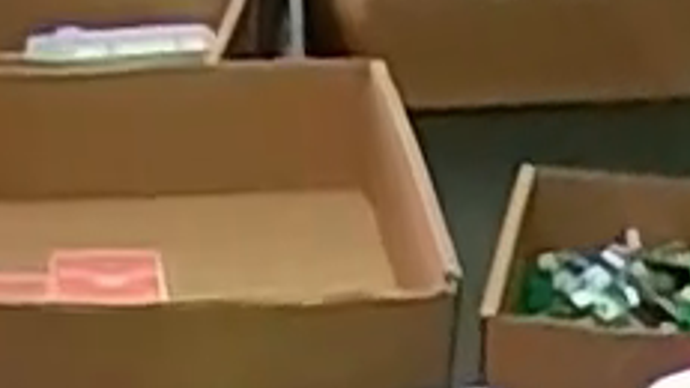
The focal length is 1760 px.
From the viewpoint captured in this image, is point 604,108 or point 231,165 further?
point 604,108

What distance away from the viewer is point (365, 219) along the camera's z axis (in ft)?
2.778

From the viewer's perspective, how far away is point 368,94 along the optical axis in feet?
2.517

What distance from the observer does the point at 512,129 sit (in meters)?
0.940

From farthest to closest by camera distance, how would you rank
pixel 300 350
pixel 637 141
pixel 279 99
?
pixel 637 141 > pixel 279 99 > pixel 300 350

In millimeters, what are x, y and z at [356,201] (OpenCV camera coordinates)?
(6, 4, 838)

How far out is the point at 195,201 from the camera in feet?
2.752

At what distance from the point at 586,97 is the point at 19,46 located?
0.306 m

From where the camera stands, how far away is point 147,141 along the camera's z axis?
854mm

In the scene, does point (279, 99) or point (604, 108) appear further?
point (604, 108)

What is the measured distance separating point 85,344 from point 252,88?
19.6cm

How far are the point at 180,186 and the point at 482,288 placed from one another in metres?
0.254

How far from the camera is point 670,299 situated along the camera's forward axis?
2.307 ft

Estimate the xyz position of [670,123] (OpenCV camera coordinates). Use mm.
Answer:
(180, -39, 965)

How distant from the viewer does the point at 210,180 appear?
85.4cm

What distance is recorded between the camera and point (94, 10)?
87.8 centimetres

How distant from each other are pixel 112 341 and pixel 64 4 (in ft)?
0.986

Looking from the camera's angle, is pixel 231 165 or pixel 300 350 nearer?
pixel 300 350

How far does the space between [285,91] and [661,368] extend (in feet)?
0.832

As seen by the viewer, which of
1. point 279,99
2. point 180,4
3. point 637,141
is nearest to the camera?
point 279,99

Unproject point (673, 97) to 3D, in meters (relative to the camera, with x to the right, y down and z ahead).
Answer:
(0.177, -0.052, 0.937)

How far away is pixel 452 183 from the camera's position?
3.298 ft

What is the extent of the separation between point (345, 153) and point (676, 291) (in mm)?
178
